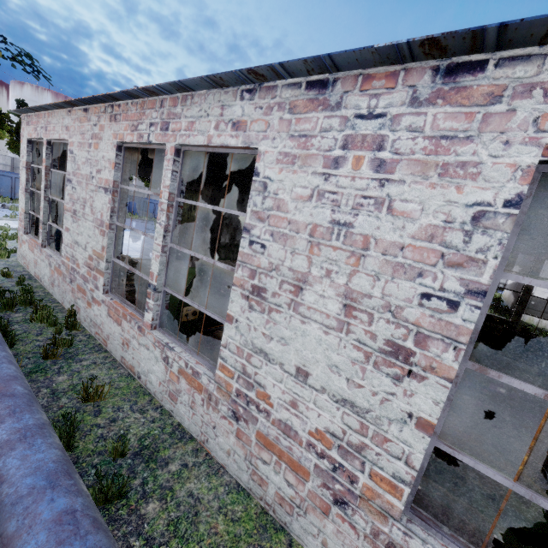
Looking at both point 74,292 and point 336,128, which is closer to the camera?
point 336,128

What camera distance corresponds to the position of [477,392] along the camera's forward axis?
750 centimetres

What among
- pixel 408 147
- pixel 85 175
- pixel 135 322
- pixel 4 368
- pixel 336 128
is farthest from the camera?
pixel 85 175

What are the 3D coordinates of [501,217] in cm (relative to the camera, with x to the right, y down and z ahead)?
(166, -41, 200)

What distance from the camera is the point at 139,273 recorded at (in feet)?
17.3

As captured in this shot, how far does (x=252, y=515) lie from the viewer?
333 centimetres

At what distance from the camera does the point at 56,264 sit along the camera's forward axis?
7.64 m

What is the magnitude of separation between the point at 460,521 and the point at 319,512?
7.57 ft

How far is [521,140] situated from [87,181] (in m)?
7.43

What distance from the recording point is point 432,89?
222 cm

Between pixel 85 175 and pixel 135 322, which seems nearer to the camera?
pixel 135 322

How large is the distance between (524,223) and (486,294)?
19.9 feet

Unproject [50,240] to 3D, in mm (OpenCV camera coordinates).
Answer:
(-6926, -1050, 8508)

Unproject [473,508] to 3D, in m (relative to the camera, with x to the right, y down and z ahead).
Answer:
(2.88, 3.39, 3.97)

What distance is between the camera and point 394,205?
242 centimetres

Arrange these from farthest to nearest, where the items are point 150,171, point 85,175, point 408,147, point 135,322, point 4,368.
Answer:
1. point 150,171
2. point 85,175
3. point 135,322
4. point 4,368
5. point 408,147

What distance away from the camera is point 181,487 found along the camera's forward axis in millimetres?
3465

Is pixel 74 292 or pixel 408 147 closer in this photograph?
pixel 408 147

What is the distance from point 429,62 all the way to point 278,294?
2498mm

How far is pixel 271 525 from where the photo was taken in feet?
10.7

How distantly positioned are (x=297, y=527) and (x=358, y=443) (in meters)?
1.45

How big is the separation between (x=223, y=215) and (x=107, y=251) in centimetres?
369

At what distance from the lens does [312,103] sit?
285 centimetres
